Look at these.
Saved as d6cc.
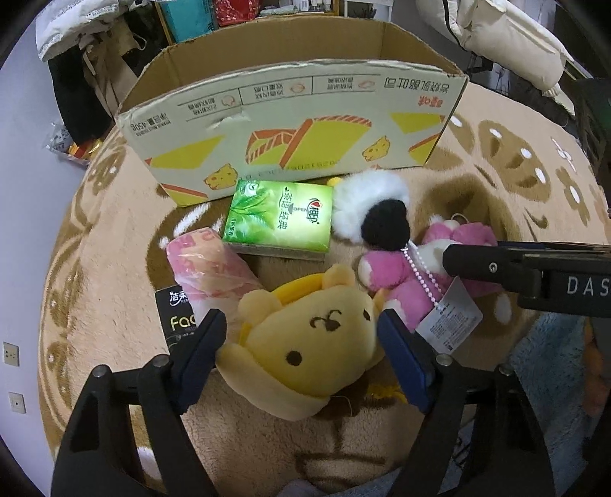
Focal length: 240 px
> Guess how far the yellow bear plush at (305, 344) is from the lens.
~97 millimetres.
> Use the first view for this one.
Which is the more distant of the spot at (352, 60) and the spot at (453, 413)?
The spot at (352, 60).
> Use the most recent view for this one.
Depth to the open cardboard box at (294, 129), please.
~143 millimetres.
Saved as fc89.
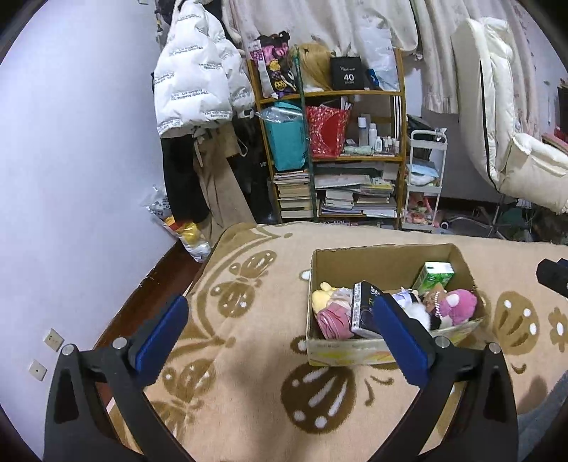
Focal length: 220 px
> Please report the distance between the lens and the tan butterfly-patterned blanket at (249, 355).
~312 millimetres.
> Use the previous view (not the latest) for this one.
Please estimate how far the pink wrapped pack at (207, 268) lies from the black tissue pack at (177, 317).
~41 millimetres.
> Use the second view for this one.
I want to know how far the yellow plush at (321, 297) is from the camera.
~273 millimetres.
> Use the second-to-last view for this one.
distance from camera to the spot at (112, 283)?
~173 millimetres.
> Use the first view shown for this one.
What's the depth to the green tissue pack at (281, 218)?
~159 millimetres.
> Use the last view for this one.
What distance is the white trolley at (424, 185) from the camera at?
~909 millimetres.
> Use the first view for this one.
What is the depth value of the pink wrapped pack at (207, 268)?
~148 millimetres.
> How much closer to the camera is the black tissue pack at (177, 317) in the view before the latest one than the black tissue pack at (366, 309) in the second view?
90 millimetres.
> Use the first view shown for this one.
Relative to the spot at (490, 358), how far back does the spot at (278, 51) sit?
~49 millimetres.
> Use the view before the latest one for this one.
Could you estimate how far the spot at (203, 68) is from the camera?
~182 millimetres.
